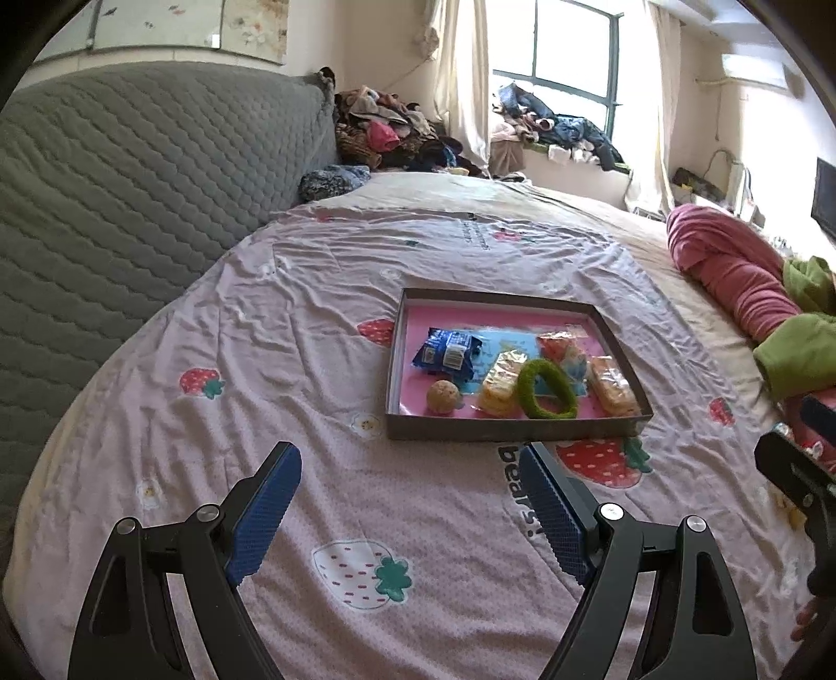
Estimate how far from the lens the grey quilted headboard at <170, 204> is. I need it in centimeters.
47.8 centimeters

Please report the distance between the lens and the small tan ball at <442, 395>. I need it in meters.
0.317 meters

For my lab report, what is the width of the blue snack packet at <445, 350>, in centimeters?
5.9 centimeters

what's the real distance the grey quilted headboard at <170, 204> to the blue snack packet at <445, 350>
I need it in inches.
25.3 inches

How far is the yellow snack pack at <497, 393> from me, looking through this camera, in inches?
12.5 inches

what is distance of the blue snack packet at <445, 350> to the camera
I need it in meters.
0.367 meters

